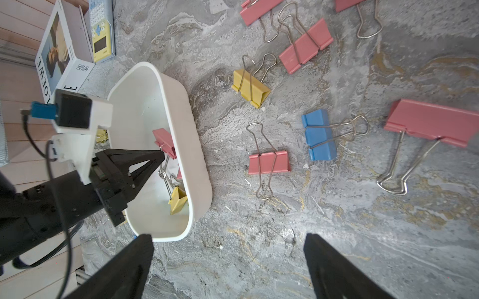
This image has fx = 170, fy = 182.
Which gripper-frame move puts the fingers right at the blue clip at (323, 153)? In cm, please. Format: JSON Use signs: + is right and down and forward.
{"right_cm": 9.9, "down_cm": -0.3, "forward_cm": 9.5}
Along the gripper's pointing direction, how far is the fingertip plane from the pink binder clip at (163, 138)? In cm, please. Format: JSON
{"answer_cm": 18.8}
left/right distance from the fingertips to the pink binder clip at (163, 138)
In cm, please. Format: JSON Count right as positive.
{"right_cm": -11.0}
